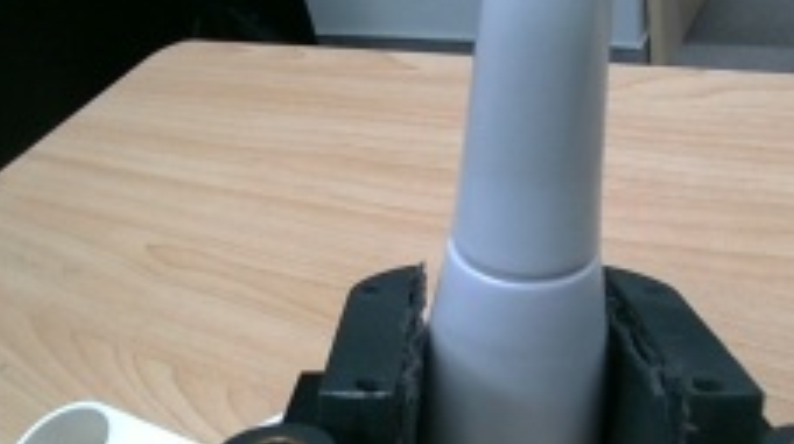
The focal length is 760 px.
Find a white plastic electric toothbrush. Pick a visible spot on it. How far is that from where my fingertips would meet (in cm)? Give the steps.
Where the fingertips would meet: at (503, 327), depth ≈ 11.2 cm
White plastic electric toothbrush: at (519, 302), depth ≈ 8.2 cm
Ahead = object depth - fingertip depth = 8.2 - 11.2 = -3.0 cm
Right of the fingertips ≈ -0.1 cm
Down from the fingertips ≈ -0.4 cm
Distance = sqrt(ahead^2 + right^2 + down^2) = sqrt((-3.0)^2 + (-0.1)^2 + (-0.4)^2) = 3.0 cm
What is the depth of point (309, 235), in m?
0.335
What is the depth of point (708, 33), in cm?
147.9
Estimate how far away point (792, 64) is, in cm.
134.8
